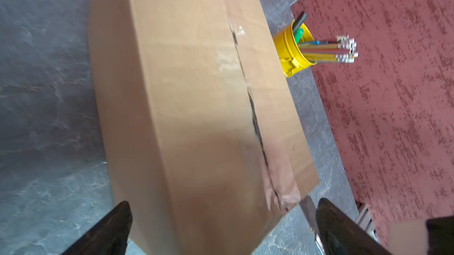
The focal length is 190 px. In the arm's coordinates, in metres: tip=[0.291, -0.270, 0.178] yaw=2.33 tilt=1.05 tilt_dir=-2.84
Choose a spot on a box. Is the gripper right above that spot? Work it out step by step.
Box: at (210, 160)
Going straight down, the gripper lands at: (221, 211)
Gap right in the image ≈ -0.008 m
Gap up in the image ≈ 0.023 m
Image right, in the arm's axes = (cos(yaw), sin(yaw)) = (cos(2.33), sin(2.33)) = (-0.688, 0.725)
Image up, in the arm's axes = (-sin(yaw), cos(yaw)) = (-0.725, -0.688)
Move = gap right × image right + gap up × image up = -0.008 × (-0.688, 0.725) + 0.023 × (-0.725, -0.688) = (-0.011, -0.022) m
New position = tip + move = (0.291, -0.270) + (-0.011, -0.022) = (0.280, -0.292) m
Distance to move = √((-0.011)² + (-0.022)²) = 0.025 m
Lined up (within 0.02 m)? 0.025 ≥ 0.02, so no
